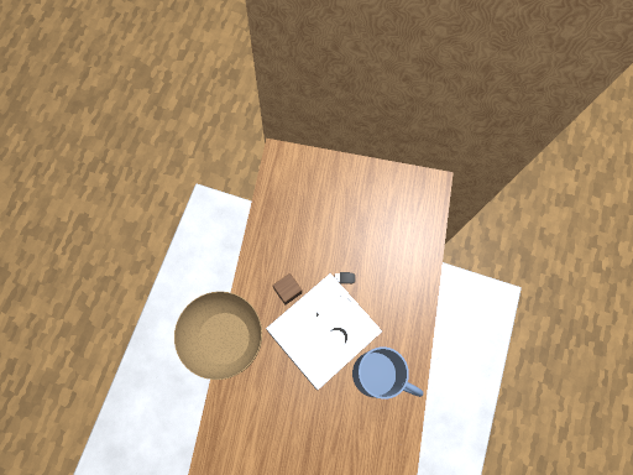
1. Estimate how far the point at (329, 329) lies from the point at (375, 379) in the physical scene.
12.4 cm
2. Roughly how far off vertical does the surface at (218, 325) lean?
90 degrees
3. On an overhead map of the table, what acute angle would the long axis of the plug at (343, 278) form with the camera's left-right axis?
2 degrees
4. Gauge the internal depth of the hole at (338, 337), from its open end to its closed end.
4.8 cm
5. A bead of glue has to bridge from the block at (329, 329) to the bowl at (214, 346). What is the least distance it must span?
0.6 cm
